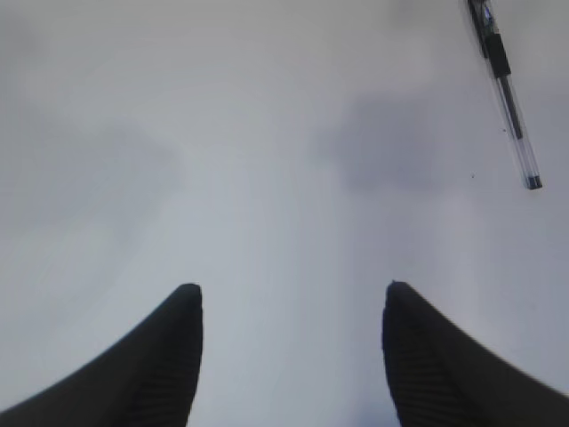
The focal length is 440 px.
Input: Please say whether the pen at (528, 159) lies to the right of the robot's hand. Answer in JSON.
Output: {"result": true}
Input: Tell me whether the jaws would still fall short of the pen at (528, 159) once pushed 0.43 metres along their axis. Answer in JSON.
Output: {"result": false}
